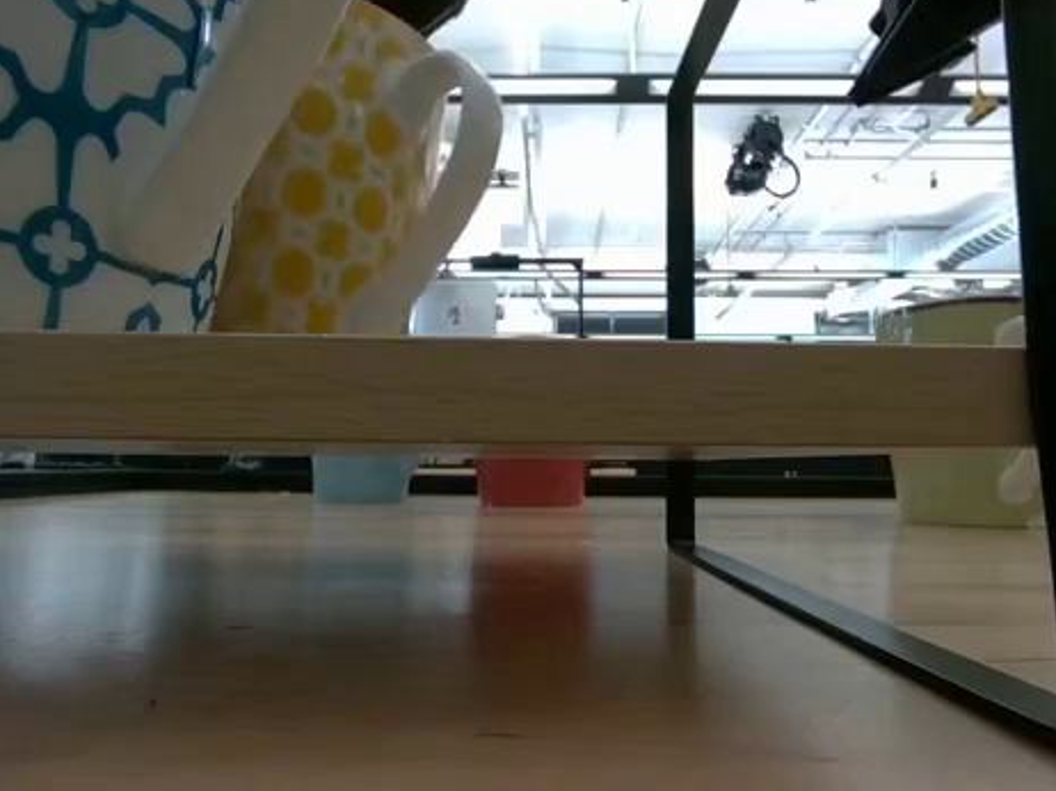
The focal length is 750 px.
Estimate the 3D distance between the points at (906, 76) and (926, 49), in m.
0.043
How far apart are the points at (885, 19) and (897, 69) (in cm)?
13.3
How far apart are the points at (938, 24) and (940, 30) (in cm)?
0.3
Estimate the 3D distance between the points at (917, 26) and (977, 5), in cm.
2.7
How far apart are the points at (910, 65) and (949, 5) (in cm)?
3.1
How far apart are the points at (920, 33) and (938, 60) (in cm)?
5.4
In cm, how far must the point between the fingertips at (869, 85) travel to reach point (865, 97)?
1.6
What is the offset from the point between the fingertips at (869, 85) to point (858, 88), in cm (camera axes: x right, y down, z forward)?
0.0, -0.5, 1.5
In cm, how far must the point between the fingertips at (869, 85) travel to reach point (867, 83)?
1.7
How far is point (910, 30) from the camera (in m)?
0.368
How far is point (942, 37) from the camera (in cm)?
36.5
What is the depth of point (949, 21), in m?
0.363
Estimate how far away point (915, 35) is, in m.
0.368
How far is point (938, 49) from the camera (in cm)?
36.7
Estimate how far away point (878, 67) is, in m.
0.375
